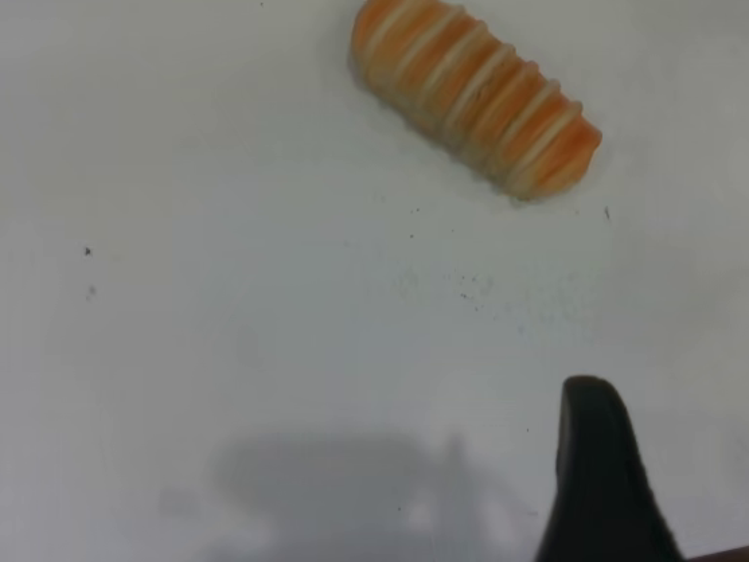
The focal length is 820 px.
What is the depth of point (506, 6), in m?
0.471
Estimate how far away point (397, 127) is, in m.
0.448
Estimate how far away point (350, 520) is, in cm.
40.0
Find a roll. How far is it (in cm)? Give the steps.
Position in the image: (474, 90)
Endpoints: (361, 6), (580, 178)
Span in the image = √((580 - 361)² + (178 - 6)²) = 278 px
Physical span ≈ 14.4 cm
Depth = focal length × physical span / span in the image = 820 × 14.4 / 278 = 42.5 cm
